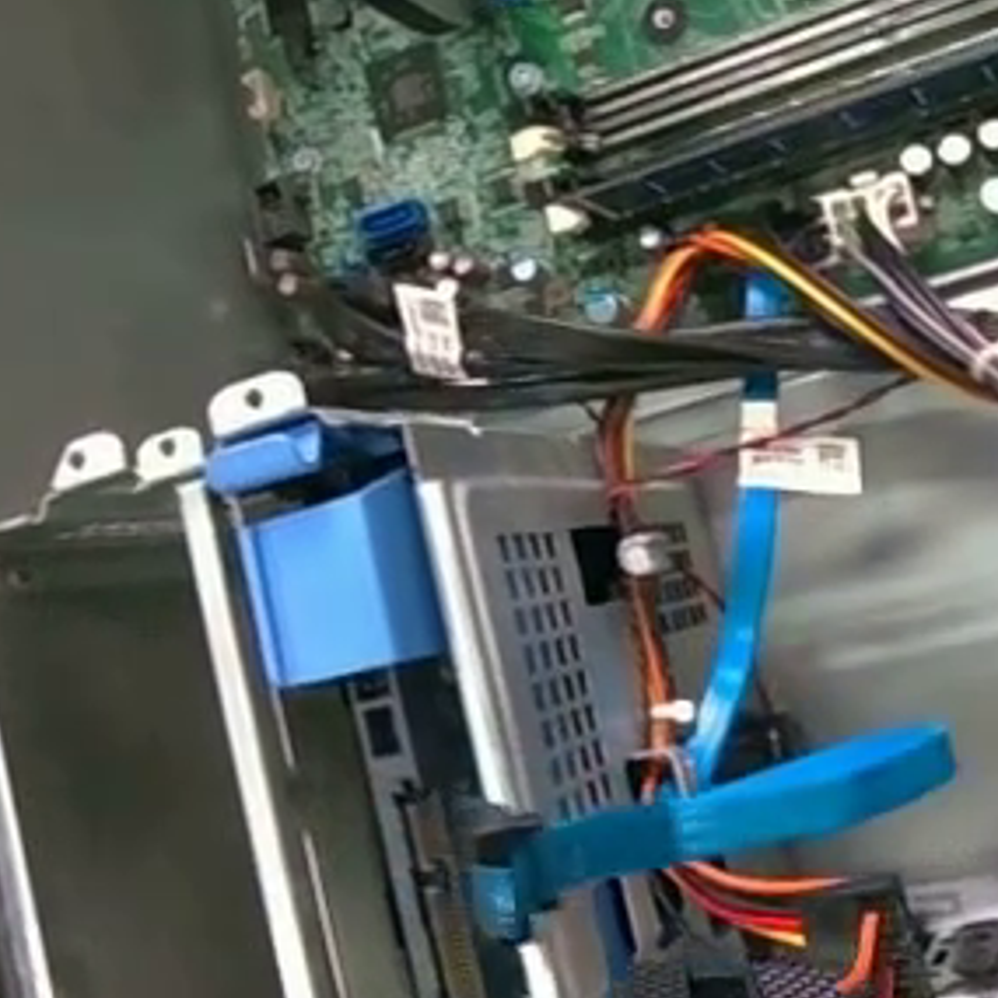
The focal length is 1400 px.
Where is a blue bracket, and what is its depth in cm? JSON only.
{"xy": [824, 793], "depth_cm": 21.3}
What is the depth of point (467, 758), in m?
0.22
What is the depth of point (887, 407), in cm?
34.1
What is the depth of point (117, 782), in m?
0.28
